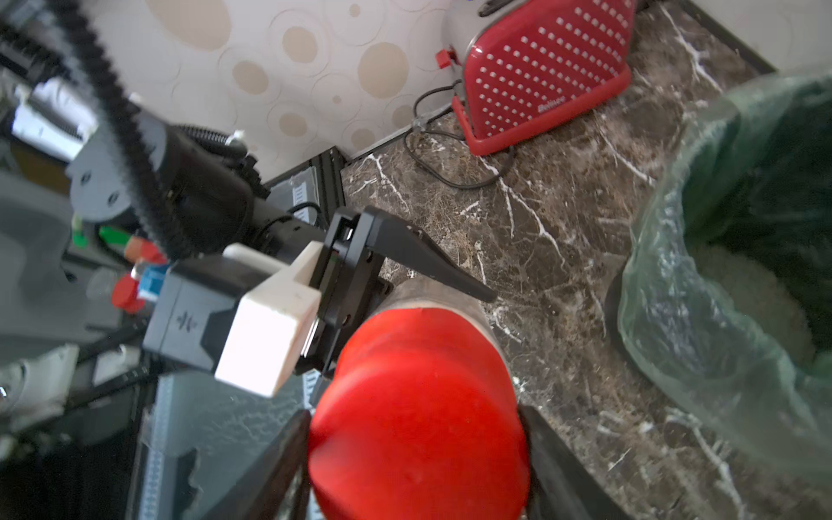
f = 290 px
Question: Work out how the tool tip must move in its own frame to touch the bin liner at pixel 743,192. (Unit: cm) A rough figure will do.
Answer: right by 30 cm, then up by 2 cm, then forward by 20 cm

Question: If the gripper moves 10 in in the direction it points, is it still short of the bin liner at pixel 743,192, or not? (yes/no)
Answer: no

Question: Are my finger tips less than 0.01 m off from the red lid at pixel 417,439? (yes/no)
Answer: no

